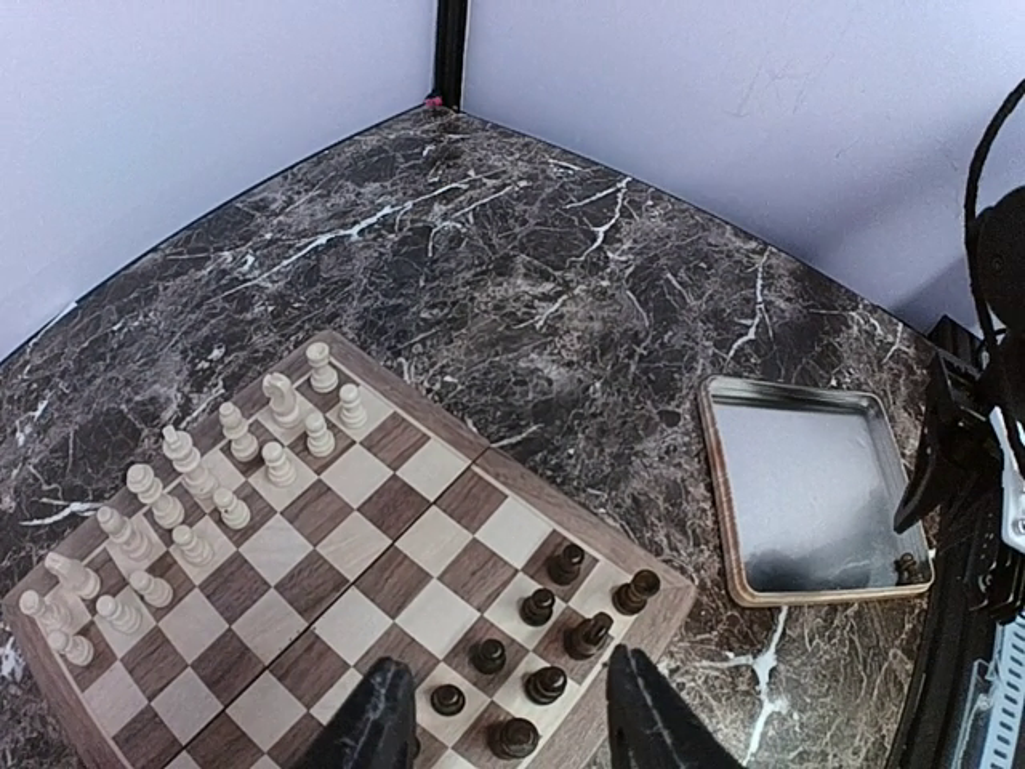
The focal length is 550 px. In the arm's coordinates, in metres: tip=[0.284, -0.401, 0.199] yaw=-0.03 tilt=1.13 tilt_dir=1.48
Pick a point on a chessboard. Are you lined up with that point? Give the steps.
Chessboard: at (404, 543)
Spot straight below the gripper: (471, 736)
Offset right in the picture ≈ -0.036 m
Offset up in the picture ≈ 0.097 m
Picture right, in the arm's axes = (cos(yaw), sin(yaw)) = (cos(-0.03), sin(-0.03)) = (1.000, -0.030)
Picture up, in the arm's axes = (-sin(yaw), cos(yaw)) = (0.030, 1.000)
Move = offset right · picture right + offset up · picture up = -0.036 · (1.000, -0.030) + 0.097 · (0.030, 1.000) = (-0.033, 0.098) m
Goal = tip + move = (0.284, -0.401) + (-0.033, 0.098) = (0.251, -0.303) m
Distance to move = √((-0.033)² + 0.098²) = 0.103 m
Lined up (within 0.02 m)? 0.103 ≥ 0.02, so no
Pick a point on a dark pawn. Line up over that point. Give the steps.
Dark pawn: at (631, 596)
Spot straight below the gripper: (471, 736)
Offset right in the picture ≈ 0.075 m
Offset up in the picture ≈ 0.065 m
Picture right, in the arm's axes = (cos(yaw), sin(yaw)) = (cos(-0.03), sin(-0.03)) = (1.000, -0.030)
Picture up, in the arm's axes = (-sin(yaw), cos(yaw)) = (0.030, 1.000)
Move = offset right · picture right + offset up · picture up = 0.075 · (1.000, -0.030) + 0.065 · (0.030, 1.000) = (0.077, 0.063) m
Goal = tip + move = (0.284, -0.401) + (0.077, 0.063) = (0.361, -0.338) m
Distance to move = √(0.077² + 0.063²) = 0.099 m
Lined up before moving (within 0.02 m)? 0.099 ≥ 0.02, so no
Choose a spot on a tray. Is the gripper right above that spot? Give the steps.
Tray: at (809, 479)
Spot straight below the gripper: (471, 736)
Offset right in the picture ≈ 0.237 m
Offset up in the picture ≈ 0.153 m
Picture right, in the arm's axes = (cos(yaw), sin(yaw)) = (cos(-0.03), sin(-0.03)) = (1.000, -0.030)
Picture up, in the arm's axes = (-sin(yaw), cos(yaw)) = (0.030, 1.000)
Move = offset right · picture right + offset up · picture up = 0.237 · (1.000, -0.030) + 0.153 · (0.030, 1.000) = (0.242, 0.146) m
Goal = tip + move = (0.284, -0.401) + (0.242, 0.146) = (0.526, -0.255) m
Distance to move = √(0.242² + 0.146²) = 0.283 m
Lined up (within 0.02 m)? 0.283 ≥ 0.02, so no
